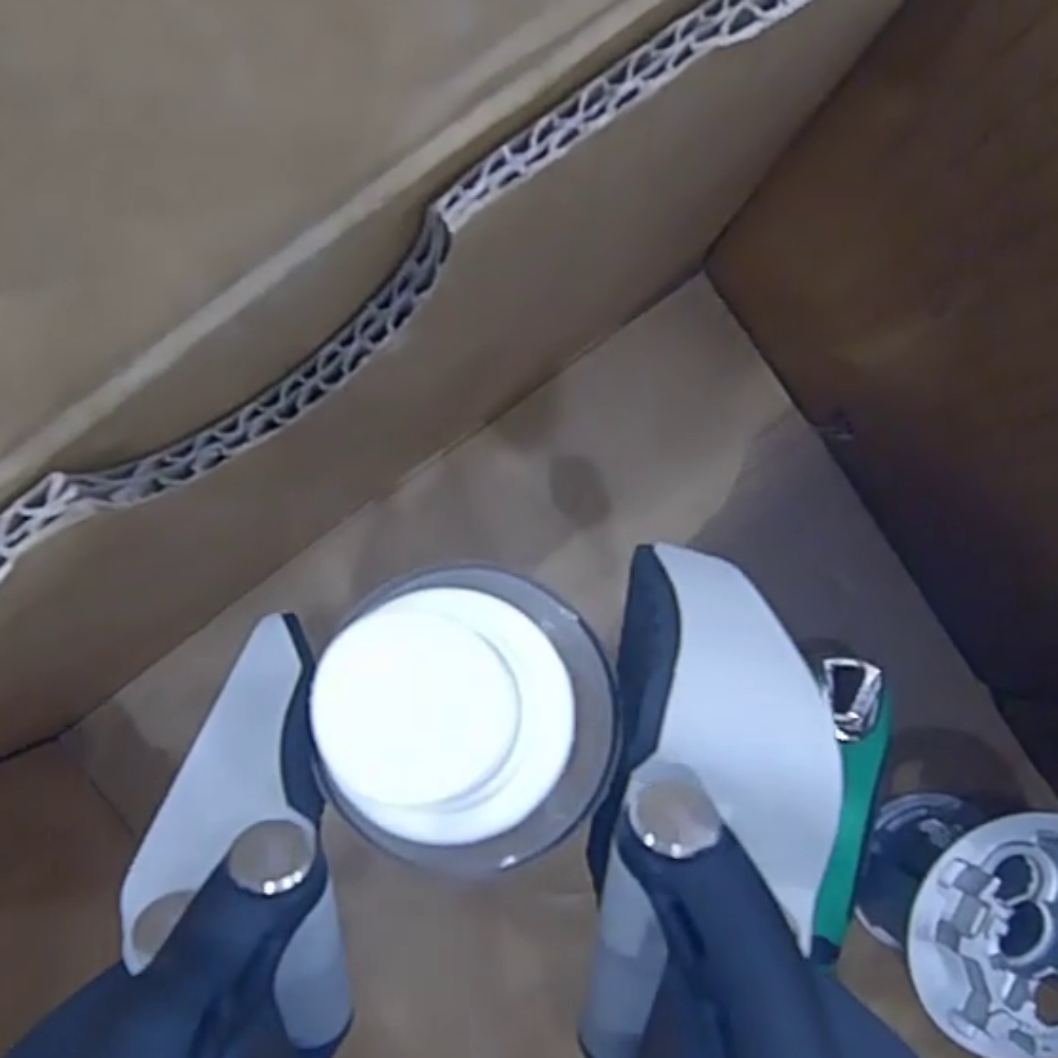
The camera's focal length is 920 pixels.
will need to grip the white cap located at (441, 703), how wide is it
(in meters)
0.027 meters
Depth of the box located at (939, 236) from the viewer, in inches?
6.5 inches
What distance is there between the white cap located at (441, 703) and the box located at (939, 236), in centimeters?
13.4 centimeters
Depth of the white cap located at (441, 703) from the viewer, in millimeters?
95 millimeters
